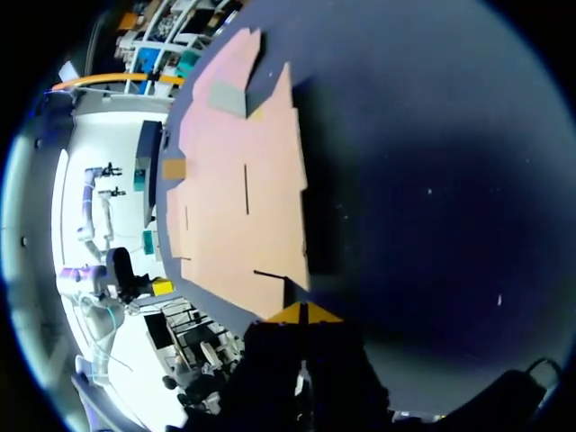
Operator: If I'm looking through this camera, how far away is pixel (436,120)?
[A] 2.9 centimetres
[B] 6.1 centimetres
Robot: [B]
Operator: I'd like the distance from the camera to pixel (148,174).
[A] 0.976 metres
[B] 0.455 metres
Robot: [A]
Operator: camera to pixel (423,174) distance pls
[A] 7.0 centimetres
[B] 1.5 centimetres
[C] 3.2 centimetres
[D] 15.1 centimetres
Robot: [A]
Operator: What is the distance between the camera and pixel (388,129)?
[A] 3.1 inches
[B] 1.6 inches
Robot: [A]
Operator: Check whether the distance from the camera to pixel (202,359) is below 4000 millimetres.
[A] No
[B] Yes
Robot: [B]
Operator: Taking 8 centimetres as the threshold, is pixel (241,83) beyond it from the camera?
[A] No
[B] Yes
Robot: [B]
